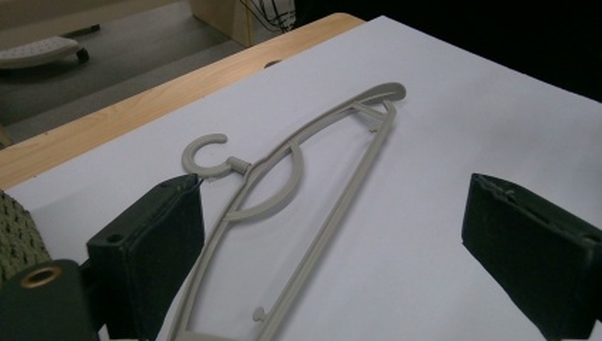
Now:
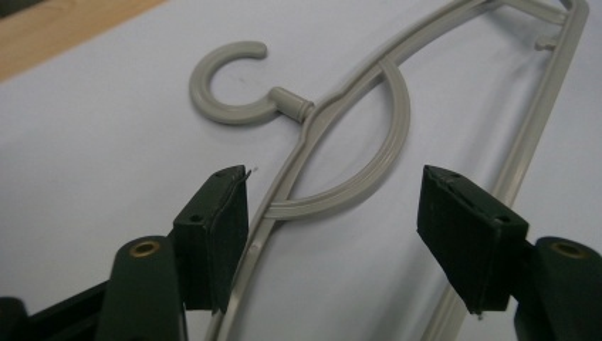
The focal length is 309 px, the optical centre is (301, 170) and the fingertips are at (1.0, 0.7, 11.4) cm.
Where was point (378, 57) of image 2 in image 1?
[288, 138]
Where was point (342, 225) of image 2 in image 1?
[266, 224]
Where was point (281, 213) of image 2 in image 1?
[232, 217]
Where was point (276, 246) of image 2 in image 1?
[229, 237]
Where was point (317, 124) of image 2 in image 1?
[252, 174]
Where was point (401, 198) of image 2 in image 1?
[299, 209]
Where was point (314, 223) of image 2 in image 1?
[251, 224]
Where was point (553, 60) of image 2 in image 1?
[375, 136]
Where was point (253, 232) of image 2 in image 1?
[215, 227]
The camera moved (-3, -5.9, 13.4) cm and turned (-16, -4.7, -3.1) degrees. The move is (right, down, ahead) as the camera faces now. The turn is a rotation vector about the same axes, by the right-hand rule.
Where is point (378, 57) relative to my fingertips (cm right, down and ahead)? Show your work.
Same point in image 1: (288, 138)
Lens distortion: small
With the camera's turn undone = (288, 138) rotated by (16, 4.7, 3.1) degrees = (318, 46)
Disparity in x = 318 − 378 = -60 px
Pixels from centre = 318 − 301 = 17 px
Depth = (focal length × move right − pixels from centre × move ahead) ÷ disparity = (309 × (-3) − 17 × 13.4) ÷ (-60) = (-927 − 227.8) ÷ (-60) = -1154.8 ÷ (-60) = 19.2 cm
Right of the camera = (x − centre x) × depth ÷ focal length = (378 − 301) × 19.2 ÷ 309 = 4.8 cm
Down from the camera = (y − centre y) × depth ÷ focal length = (57 − 170) × 19.2 ÷ 309 = -7.0 cm
From the fingertips = (right, down, depth) − fingertips = (4.8, -7.0, 19.2) − (1.0, 0.7, 11.4) = (3.8, -7.7, 7.8) cm
Would closing now pinch that exact spot? no
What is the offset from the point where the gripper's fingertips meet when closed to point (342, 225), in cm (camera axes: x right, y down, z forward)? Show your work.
Same point in image 1: (266, 224)
Lens distortion: small
With the camera's turn undone = (266, 224) rotated by (16, 4.7, 3.1) degrees = (291, 136)
Disparity in y = 136 − 225 = -89 px
Pixels from centre = 136 − 170 = -34 px
Depth = (focal length × move down − pixels from centre × move ahead) ÷ disparity = (309 × (-5.9) − (-34) × 13.4) ÷ (-89) = (-1823.1 − (-455.6)) ÷ (-89) = -1367.5 ÷ (-89) = 15.4 cm
Right of the camera = (x − centre x) × depth ÷ focal length = (342 − 301) × 15.4 ÷ 309 = 2.0 cm
Down from the camera = (y − centre y) × depth ÷ focal length = (225 − 170) × 15.4 ÷ 309 = 2.7 cm
From the fingertips = (right, down, depth) − fingertips = (2.0, 2.7, 15.4) − (1.0, 0.7, 11.4) = (1.0, 2.0, 4.0) cm
Would closing now pinch that exact spot? no
